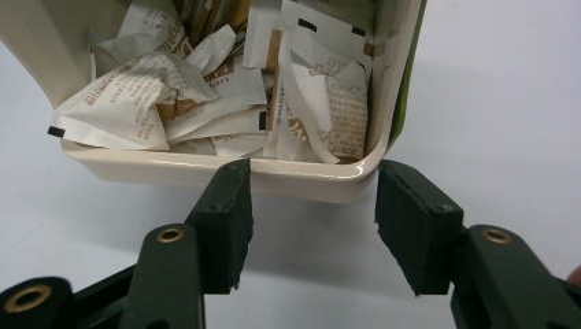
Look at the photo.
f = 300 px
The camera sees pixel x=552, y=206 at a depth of 6 in.
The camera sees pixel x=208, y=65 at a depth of 6 in.
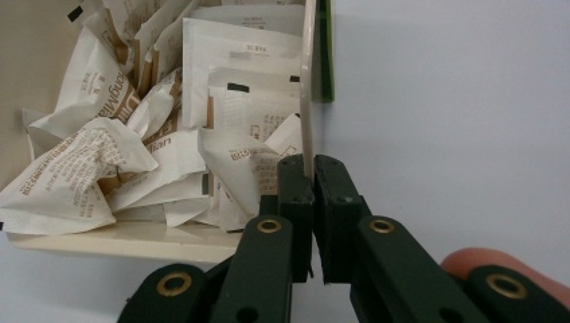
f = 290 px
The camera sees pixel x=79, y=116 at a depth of 6 in.
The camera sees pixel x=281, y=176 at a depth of 3 in.
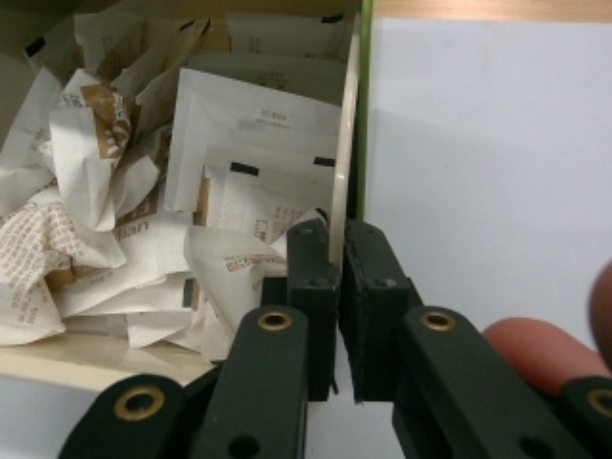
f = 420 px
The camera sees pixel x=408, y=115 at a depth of 10 in.
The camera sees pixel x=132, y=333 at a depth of 5 in.
